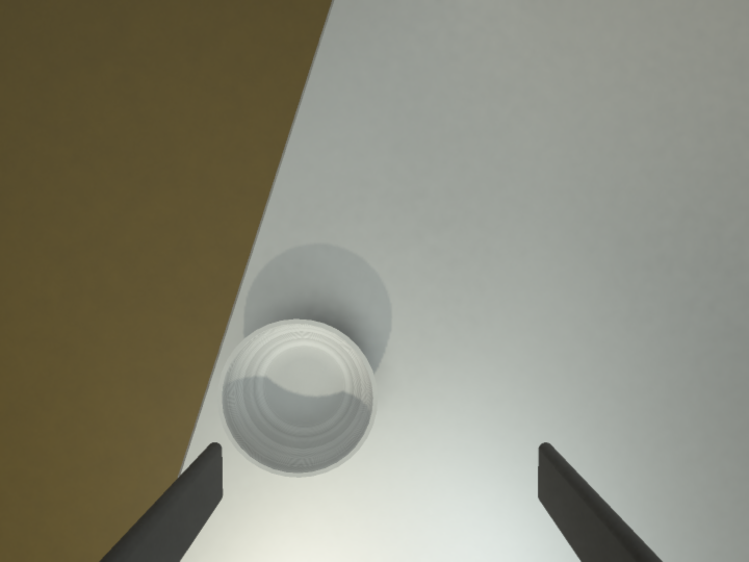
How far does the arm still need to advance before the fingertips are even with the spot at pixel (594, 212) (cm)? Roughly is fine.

22 centimeters.

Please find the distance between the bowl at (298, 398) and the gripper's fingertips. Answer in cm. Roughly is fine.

22 centimeters away.

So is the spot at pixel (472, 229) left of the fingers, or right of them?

Right for the spot at pixel (472, 229).

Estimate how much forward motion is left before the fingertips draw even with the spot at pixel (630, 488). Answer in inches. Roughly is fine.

Roughly 9 inches ahead of the tips.

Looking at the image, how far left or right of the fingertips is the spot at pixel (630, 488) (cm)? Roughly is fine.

Should be 19 centimeters right.

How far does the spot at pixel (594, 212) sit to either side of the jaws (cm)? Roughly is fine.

Estimate: 16 centimeters right.

